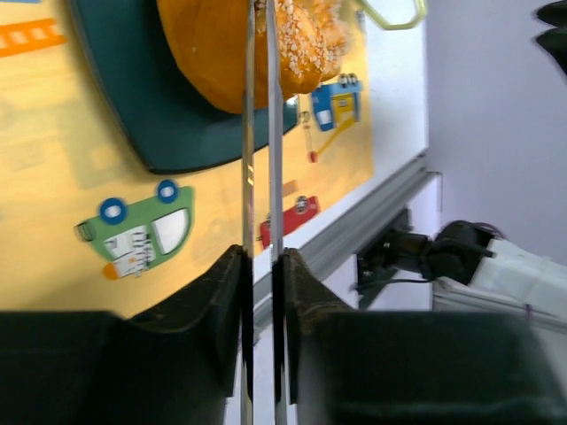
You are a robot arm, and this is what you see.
**Tell me the sideways distance I'd have to cover to line up with the bread located at x=205, y=30. Use inches. Digits only. Positive means right.**
-1.4

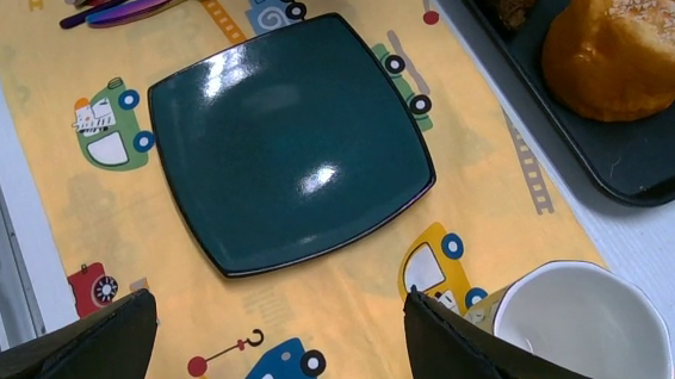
**Tell me the sideways distance I'd have to cover to line up with the bread located at x=611, y=61. Use inches. Digits only. Positive means right.**
8.6

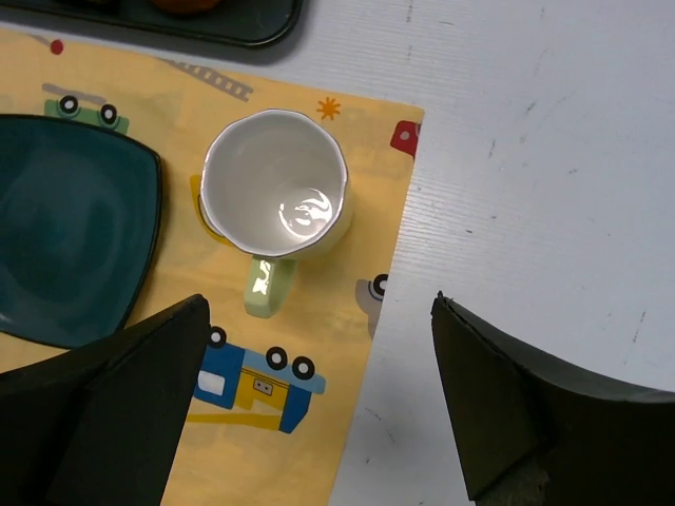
**Tell me the sideways distance I'd have to cover to line up with the teal plate located at x=80, y=185. Use inches. Digits only. Use signs: + is right.**
-8.3

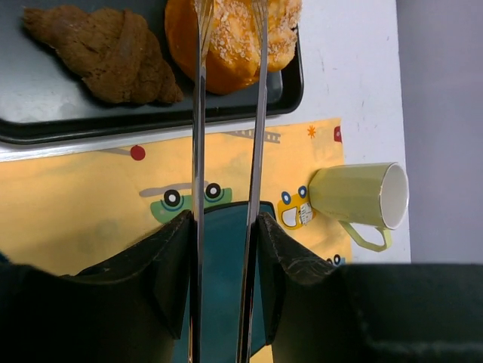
**Tell me the sideways distance I'd have to cover to line up with the fork located at x=195, y=291. Use inches. Digits only. Count right as positive.**
-0.5

